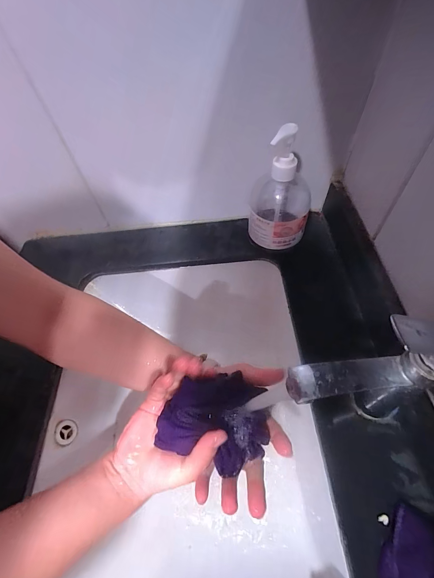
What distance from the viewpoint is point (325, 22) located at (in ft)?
0.876

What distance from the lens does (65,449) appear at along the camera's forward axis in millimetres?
345

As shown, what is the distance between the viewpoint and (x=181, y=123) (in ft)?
1.104

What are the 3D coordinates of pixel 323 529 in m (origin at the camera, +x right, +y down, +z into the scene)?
(0.130, 0.295, 0.344)

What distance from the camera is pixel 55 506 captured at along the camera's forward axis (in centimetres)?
23.9

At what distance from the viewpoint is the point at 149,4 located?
0.609 feet

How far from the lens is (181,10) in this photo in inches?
6.84

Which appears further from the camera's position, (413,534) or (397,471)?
(397,471)

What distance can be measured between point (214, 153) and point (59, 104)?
20.9cm

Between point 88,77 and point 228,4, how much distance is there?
0.780ft

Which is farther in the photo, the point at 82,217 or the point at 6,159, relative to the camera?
the point at 82,217

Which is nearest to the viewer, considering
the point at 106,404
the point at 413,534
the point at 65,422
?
the point at 413,534

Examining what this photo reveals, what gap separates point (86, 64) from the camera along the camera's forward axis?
293mm

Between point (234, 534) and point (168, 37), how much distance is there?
0.526 meters

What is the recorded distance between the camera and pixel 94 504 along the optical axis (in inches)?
9.58

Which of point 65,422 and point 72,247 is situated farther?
point 72,247

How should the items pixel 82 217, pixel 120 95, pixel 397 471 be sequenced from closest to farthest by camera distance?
pixel 397 471
pixel 120 95
pixel 82 217

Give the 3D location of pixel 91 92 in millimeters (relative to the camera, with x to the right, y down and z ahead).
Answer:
(-147, -231, 329)

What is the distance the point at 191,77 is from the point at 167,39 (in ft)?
0.145

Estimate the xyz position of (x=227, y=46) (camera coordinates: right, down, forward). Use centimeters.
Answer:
(0.7, -17.1, 19.7)

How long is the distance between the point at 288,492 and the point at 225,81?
487 mm

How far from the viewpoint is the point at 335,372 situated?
218mm

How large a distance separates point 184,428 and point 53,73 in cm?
40.9
